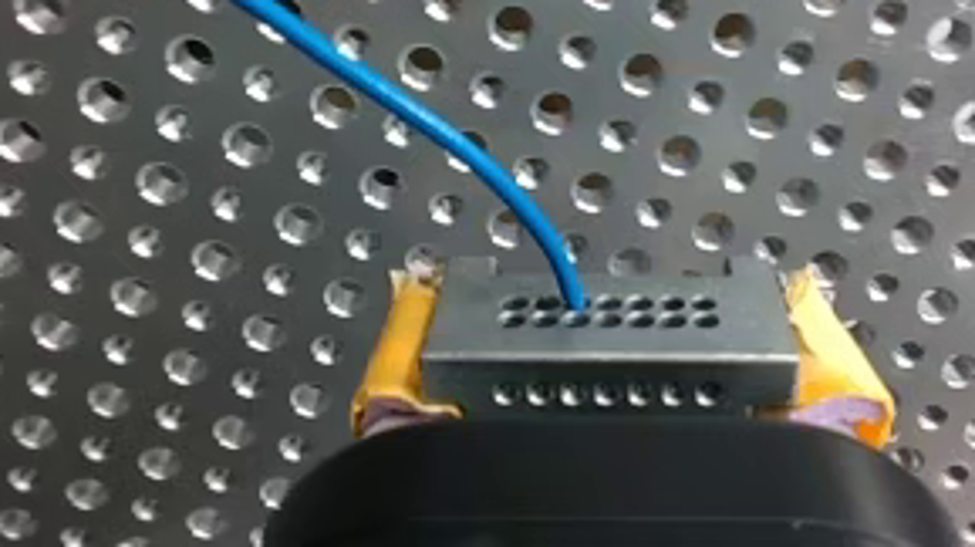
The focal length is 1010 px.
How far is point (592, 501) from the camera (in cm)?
8.0
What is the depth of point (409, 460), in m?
0.082
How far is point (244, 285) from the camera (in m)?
0.222
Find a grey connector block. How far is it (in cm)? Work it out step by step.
Location: (676, 349)
Edge pixels: (430, 337), (791, 337)
Apparent size = 791 - 430 = 361 px
Actual size ~ 3.9 cm
Distance from the camera = focal length * actual size / apparent size = 1010 * 3.9 / 361 = 10.9 cm
